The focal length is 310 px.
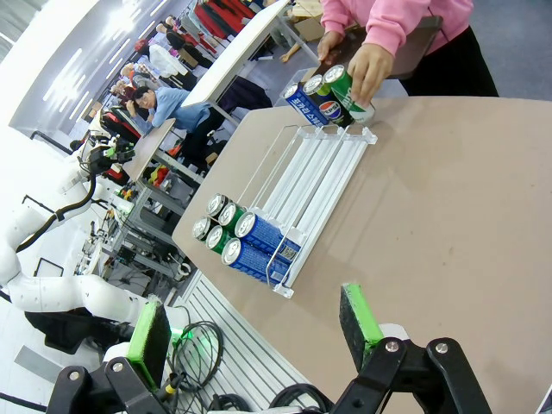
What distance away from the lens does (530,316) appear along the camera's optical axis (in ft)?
0.935

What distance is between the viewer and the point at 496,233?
0.355 m

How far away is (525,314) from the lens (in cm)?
29.0

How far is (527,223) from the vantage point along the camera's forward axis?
1.055 feet

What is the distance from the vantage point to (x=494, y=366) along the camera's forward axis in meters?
0.293

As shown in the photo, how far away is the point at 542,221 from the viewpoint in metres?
0.305

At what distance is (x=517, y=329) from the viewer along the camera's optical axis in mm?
291

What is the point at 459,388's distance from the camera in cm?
6.9

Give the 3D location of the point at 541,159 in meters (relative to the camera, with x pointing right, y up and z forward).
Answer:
(0.386, 0.081, 0.324)

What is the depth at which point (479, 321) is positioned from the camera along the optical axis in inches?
12.91
